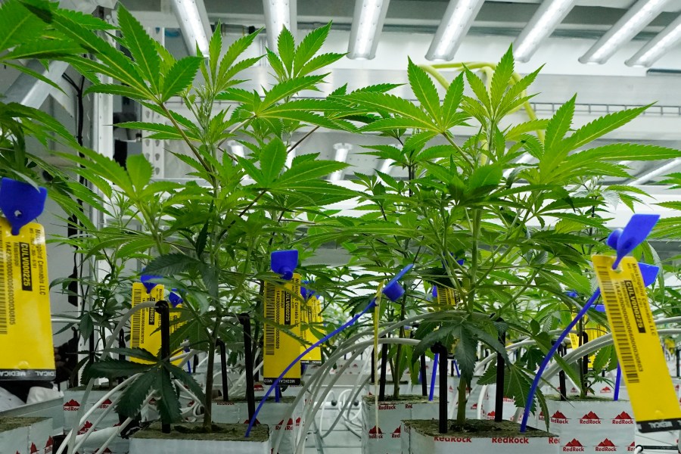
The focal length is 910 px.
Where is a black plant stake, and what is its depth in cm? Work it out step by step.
Pixel: (165, 344)
Endpoints: (162, 300), (168, 432)
Size in pixels = sqrt((168 - 162)^2 + (432 - 300)^2) = 132 px
Real size: about 13.8 cm
Distance = focal length * real size / size in pixels = 910 * 13.8 / 132 = 95.1 cm
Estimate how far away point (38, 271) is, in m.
0.801
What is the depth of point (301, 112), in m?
0.971
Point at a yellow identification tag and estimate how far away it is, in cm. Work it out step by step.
Pixel: (280, 338)
Endpoints: (279, 382), (293, 273)
Size in pixels = sqrt((293 - 279)^2 + (382 - 273)^2) = 110 px
Real size: about 13.0 cm
Distance = focal length * real size / size in pixels = 910 * 13.0 / 110 = 107.5 cm
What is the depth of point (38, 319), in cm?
78.2
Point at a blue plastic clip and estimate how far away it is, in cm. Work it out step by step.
Pixel: (631, 234)
Endpoints: (612, 265), (658, 214)
Size in pixels = sqrt((658 - 612)^2 + (265 - 214)^2) = 69 px
Real size: about 5.9 cm
Distance = focal length * real size / size in pixels = 910 * 5.9 / 69 = 77.8 cm
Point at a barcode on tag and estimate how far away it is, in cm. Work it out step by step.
Pixel: (618, 326)
Endpoints: (601, 267), (635, 382)
Size in pixels = sqrt((635 - 601)^2 + (382 - 267)^2) = 120 px
Real size: about 10.3 cm
Distance = focal length * real size / size in pixels = 910 * 10.3 / 120 = 78.1 cm
